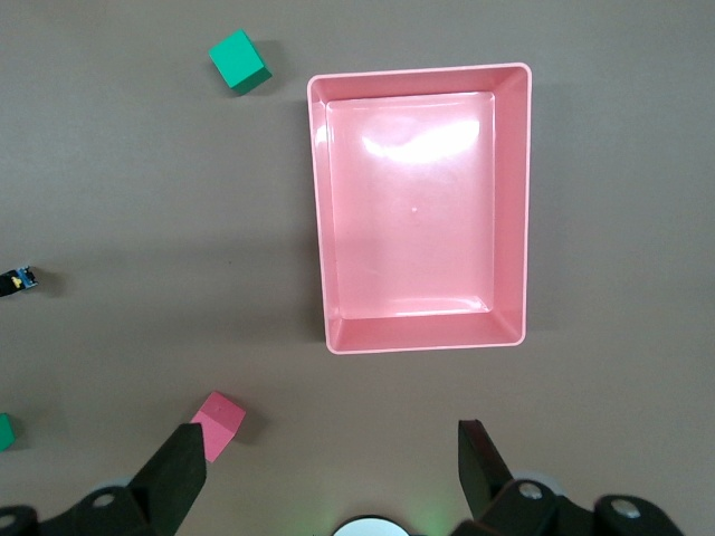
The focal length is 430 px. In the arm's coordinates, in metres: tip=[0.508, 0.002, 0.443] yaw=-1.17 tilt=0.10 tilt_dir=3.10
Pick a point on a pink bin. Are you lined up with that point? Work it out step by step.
Pink bin: at (508, 201)
Going straight down, the gripper lands at: (363, 246)
Gap right in the picture ≈ 0.183 m
Gap up in the picture ≈ 0.064 m
Picture right, in the arm's axes = (cos(yaw), sin(yaw)) = (cos(-1.17), sin(-1.17)) = (0.390, -0.921)
Picture up, in the arm's axes = (-sin(yaw), cos(yaw)) = (0.921, 0.390)
Move = gap right · picture right + gap up · picture up = 0.183 · (0.390, -0.921) + 0.064 · (0.921, 0.390) = (0.130, -0.144) m
Target = tip + move = (0.508, 0.002) + (0.130, -0.144) = (0.638, -0.142) m
Length of the move = √(0.130² + (-0.144)²) = 0.194 m
Lined up (within 0.02 m)? 0.194 ≥ 0.02, so no
